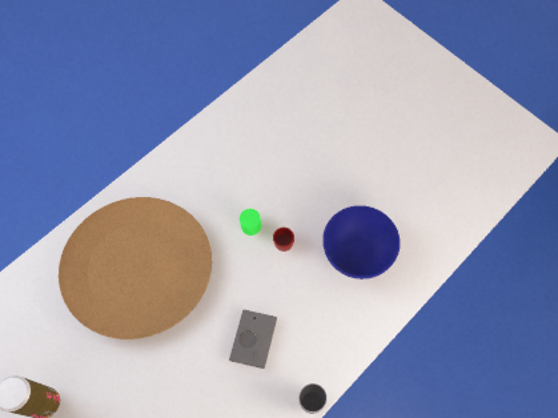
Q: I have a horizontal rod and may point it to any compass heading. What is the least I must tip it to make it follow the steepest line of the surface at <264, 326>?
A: 0 degrees
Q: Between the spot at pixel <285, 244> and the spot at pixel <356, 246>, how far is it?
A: 5 in
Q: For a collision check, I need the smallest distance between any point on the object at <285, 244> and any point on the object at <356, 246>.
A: 2 in
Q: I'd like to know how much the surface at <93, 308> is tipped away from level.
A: 22 degrees
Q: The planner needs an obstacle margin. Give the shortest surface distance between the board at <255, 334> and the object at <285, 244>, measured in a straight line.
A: 5 in
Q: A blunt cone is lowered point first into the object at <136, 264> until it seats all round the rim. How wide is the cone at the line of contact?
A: 11 in
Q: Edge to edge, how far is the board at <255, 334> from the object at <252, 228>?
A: 6 in
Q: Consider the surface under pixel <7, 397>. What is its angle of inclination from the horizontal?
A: 0 degrees
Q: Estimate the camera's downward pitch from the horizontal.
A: 66 degrees
